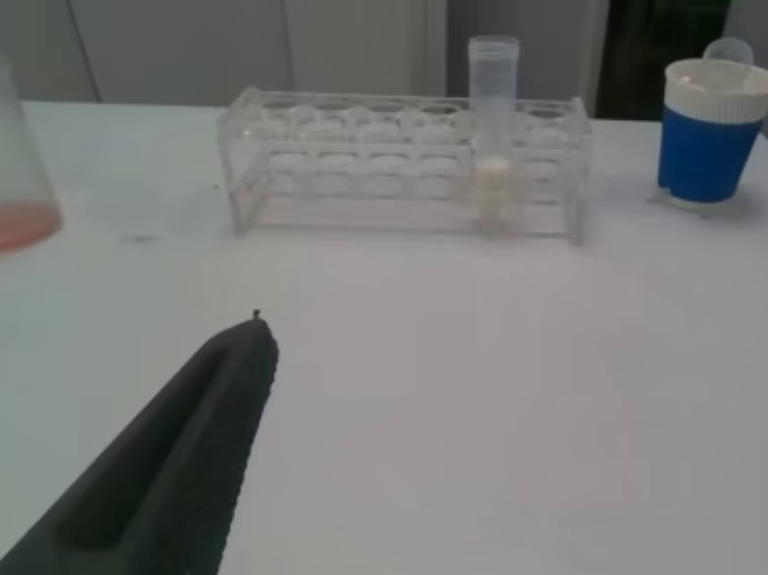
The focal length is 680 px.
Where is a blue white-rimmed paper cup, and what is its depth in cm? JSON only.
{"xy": [710, 119], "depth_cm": 45.6}
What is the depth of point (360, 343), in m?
0.37
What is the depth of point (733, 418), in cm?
33.1
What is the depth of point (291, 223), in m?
0.47
